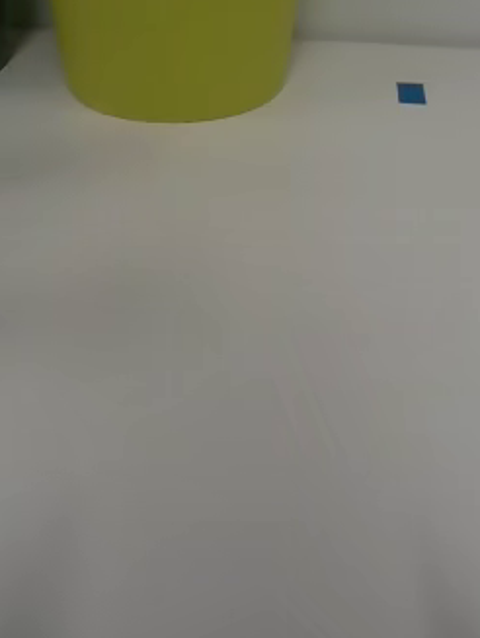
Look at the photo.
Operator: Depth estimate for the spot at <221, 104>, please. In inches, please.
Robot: about 19.0 in
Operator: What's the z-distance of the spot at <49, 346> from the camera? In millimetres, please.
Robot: about 319 mm
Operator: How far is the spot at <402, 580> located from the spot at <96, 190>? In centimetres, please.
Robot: about 26.1 cm
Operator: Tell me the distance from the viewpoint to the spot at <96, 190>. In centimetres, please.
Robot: about 41.6 cm
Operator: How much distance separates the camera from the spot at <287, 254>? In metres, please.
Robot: about 0.374 m
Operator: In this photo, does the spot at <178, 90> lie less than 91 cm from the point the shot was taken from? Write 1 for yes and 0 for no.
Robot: 1
